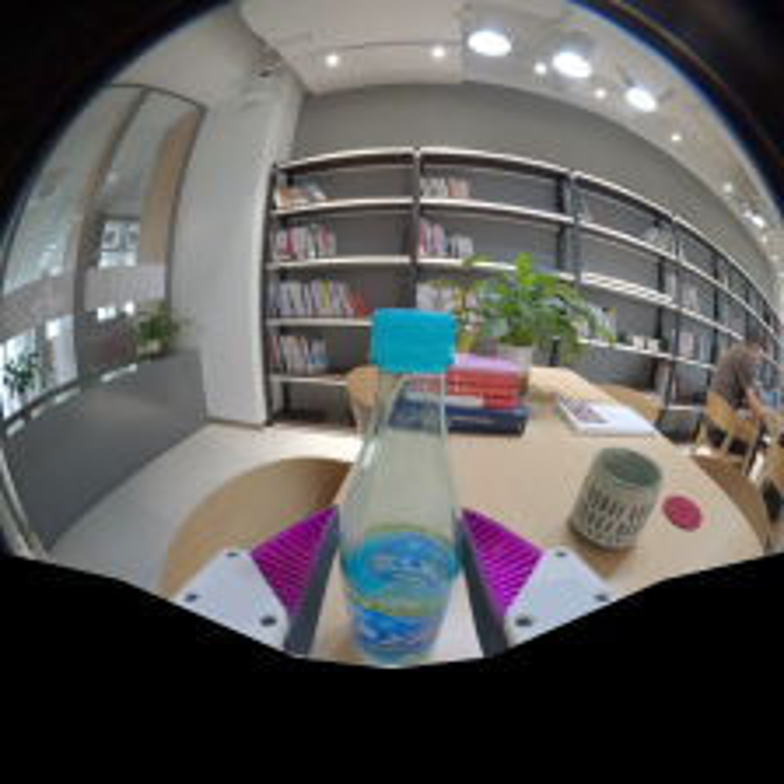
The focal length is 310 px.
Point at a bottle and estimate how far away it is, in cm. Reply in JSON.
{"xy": [400, 512], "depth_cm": 11.4}
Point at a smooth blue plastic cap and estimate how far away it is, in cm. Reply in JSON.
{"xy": [400, 341], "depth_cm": 10.3}
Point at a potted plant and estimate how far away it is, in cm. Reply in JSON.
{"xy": [523, 309], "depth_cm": 62.4}
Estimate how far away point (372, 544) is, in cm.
11.5
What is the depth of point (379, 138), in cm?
179.6
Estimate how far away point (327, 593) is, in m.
0.217
